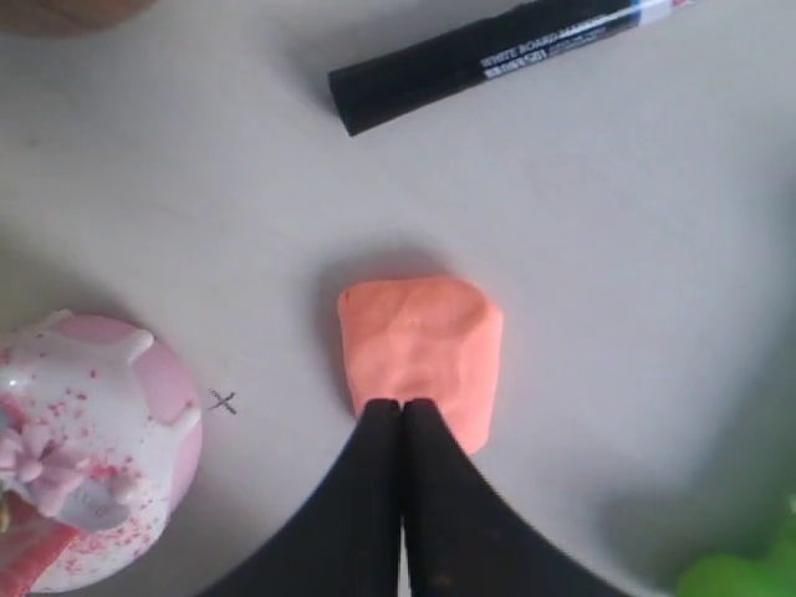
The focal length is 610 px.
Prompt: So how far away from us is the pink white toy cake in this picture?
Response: 14.5 cm.

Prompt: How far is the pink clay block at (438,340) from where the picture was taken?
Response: 16.2 cm.

